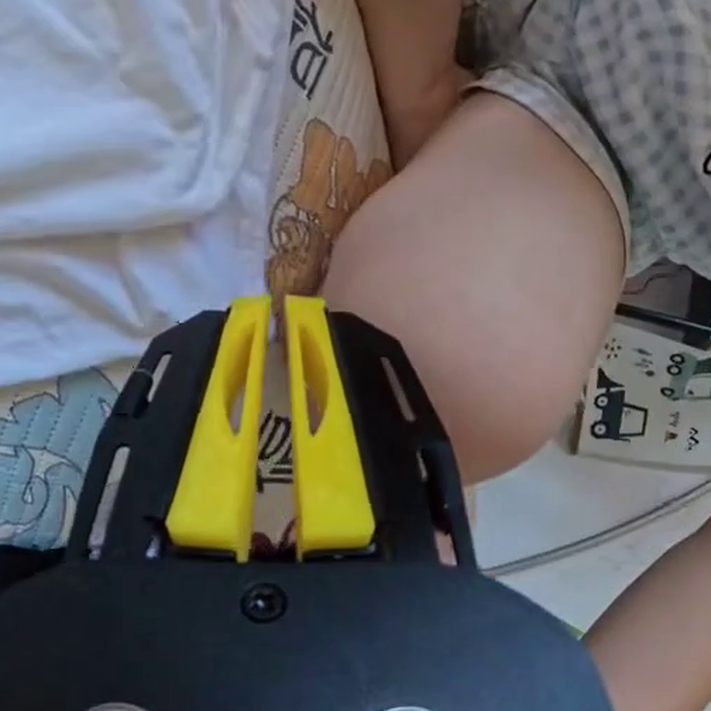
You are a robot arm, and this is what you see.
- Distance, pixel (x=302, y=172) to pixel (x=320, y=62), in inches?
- Measured point to point, pixel (x=302, y=172) and pixel (x=320, y=62) are 3.3 in apart.
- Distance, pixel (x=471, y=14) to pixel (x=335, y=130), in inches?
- Measured point to point, pixel (x=471, y=14) and pixel (x=335, y=130) are 8.5 in apart.
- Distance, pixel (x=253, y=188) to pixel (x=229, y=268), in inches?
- Measured point to point, pixel (x=253, y=188) and pixel (x=229, y=268) are 2.1 in apart.
